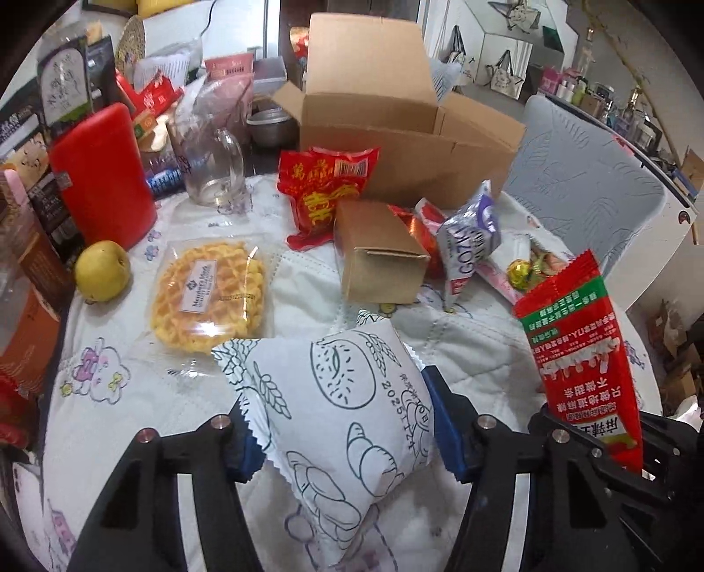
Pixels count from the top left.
**how much deeper in the frame is the surface at x=478, y=326 than the surface at x=430, y=405**
6.6 centimetres

**Work out how far the surface at x=522, y=178 is from the camera's viewpoint.**
54.1 centimetres

**Depth estimate for the surface at x=383, y=499, please.**
11.3 centimetres

**What distance separates the surface at x=478, y=326 from the surface at x=291, y=272?**
13.2 centimetres

**How far is it from the surface at x=421, y=331 over to the surface at x=519, y=490?**
12.9 centimetres

**How far off is the surface at x=522, y=178 from the surface at x=430, y=405?**
69.8 centimetres

**camera to the surface at x=421, y=331 distance pls**
16.6 centimetres

**Work out how far the surface at x=291, y=272 is from the camera's viewpoint.**
18.8 centimetres

